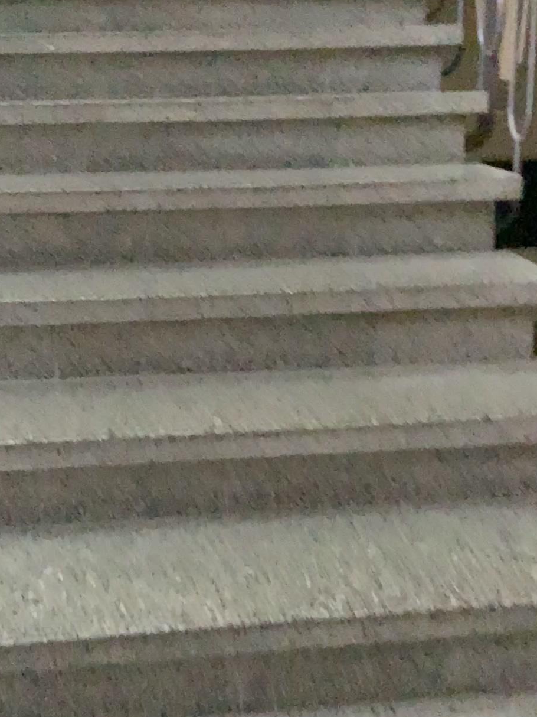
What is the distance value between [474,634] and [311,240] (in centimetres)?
97

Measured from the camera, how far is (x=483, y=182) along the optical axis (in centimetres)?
203

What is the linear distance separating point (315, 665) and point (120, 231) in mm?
1055

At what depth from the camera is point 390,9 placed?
2.76 meters

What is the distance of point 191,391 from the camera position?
1681mm

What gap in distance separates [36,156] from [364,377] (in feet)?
3.34

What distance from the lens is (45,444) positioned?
57.4 inches

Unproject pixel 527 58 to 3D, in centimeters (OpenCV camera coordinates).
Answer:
(52, -60, 191)

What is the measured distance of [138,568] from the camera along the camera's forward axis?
4.58 ft

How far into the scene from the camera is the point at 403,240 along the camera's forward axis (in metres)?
2.02

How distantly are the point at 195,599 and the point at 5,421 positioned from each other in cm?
48

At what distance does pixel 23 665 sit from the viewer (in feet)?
4.06

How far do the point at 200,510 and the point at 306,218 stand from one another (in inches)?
29.0

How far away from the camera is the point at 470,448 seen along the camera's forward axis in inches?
60.5

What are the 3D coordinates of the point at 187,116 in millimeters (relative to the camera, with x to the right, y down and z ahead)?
(-191, -567, 2235)

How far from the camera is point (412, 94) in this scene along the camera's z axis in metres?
2.30

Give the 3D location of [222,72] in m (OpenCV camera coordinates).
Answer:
(-0.12, -0.74, 2.47)

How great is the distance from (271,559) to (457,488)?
0.35 m
